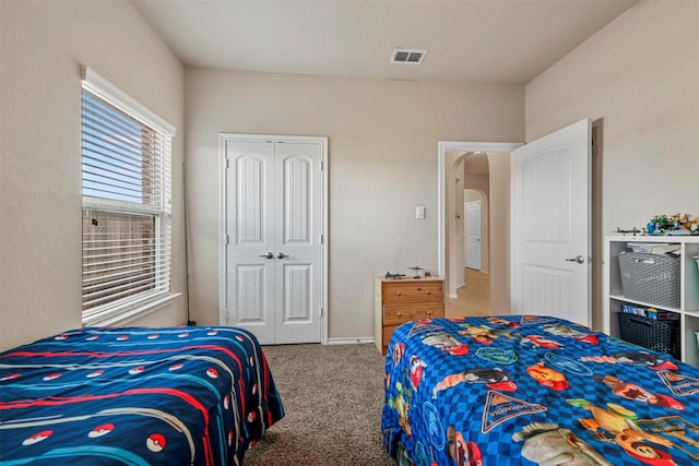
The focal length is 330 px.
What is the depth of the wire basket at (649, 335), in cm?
184.9
